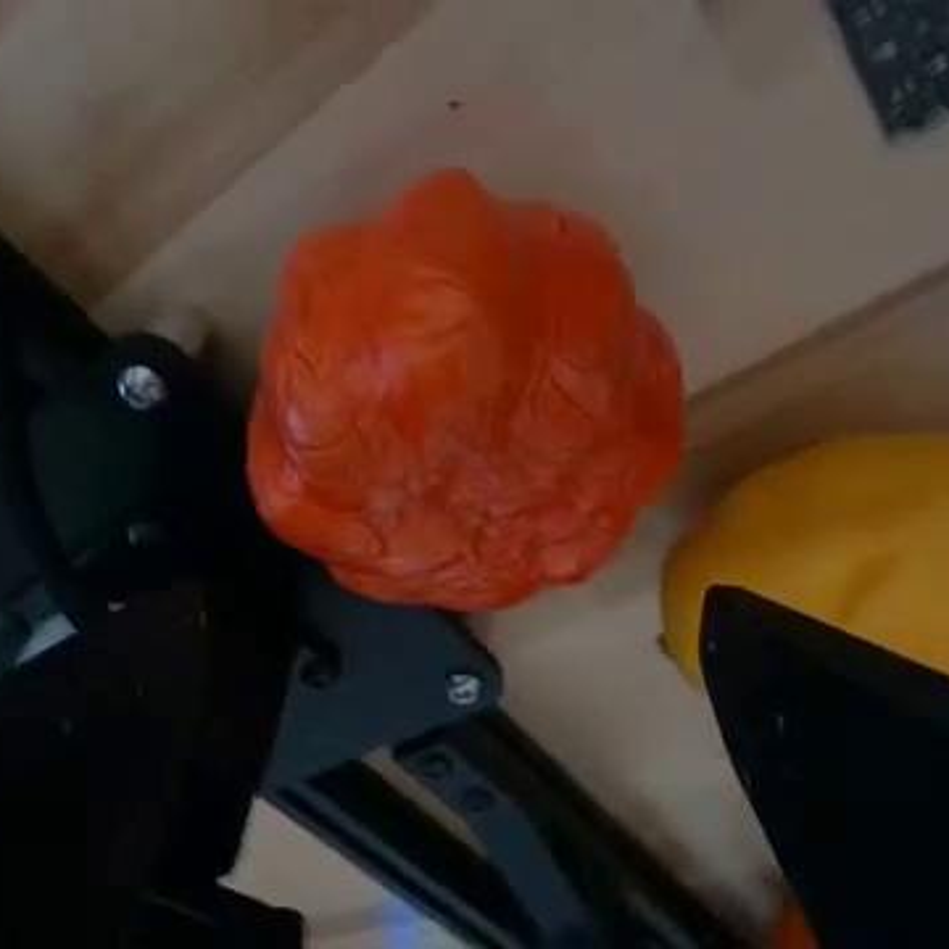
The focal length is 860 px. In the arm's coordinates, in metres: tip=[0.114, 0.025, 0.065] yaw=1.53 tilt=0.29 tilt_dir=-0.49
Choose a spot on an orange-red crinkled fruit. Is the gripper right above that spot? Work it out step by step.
Orange-red crinkled fruit: pixel (460, 391)
Spot straight below the gripper: (477, 496)
Gap right in the image ≈ -0.004 m
Gap up in the image ≈ 0.019 m
Image right, in the arm's axes = (cos(yaw), sin(yaw)) = (cos(1.53), sin(1.53)) = (0.041, 0.999)
Image up, in the arm's axes = (-sin(yaw), cos(yaw)) = (-0.999, 0.041)
Move = gap right × image right + gap up × image up = -0.004 × (0.041, 0.999) + 0.019 × (-0.999, 0.041) = (-0.019, -0.003) m
Target = tip + move = (0.114, 0.025) + (-0.019, -0.003) = (0.095, 0.022) m
Distance to move = √((-0.019)² + (-0.003)²) = 0.019 m
Lined up (within 0.02 m)? 0.019 < 0.02, so yes
